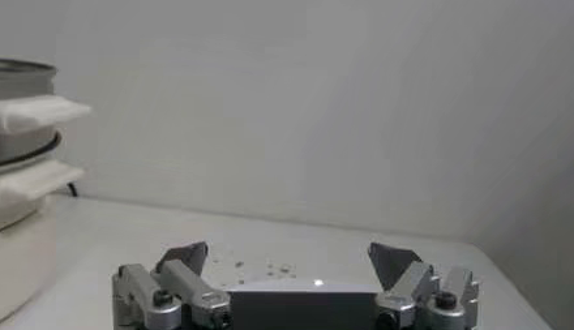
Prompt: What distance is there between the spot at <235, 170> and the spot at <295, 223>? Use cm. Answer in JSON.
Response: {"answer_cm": 12.3}

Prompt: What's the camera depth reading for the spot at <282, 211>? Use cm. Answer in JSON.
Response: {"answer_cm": 65.8}

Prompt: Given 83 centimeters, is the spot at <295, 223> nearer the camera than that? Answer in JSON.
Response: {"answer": true}

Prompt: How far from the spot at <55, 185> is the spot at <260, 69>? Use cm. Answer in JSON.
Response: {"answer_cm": 33.3}

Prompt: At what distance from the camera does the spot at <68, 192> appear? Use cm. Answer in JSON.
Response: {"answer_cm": 68.3}

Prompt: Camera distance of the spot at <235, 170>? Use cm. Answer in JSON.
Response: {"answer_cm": 64.8}

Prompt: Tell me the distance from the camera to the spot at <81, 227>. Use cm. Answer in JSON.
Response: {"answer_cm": 58.0}

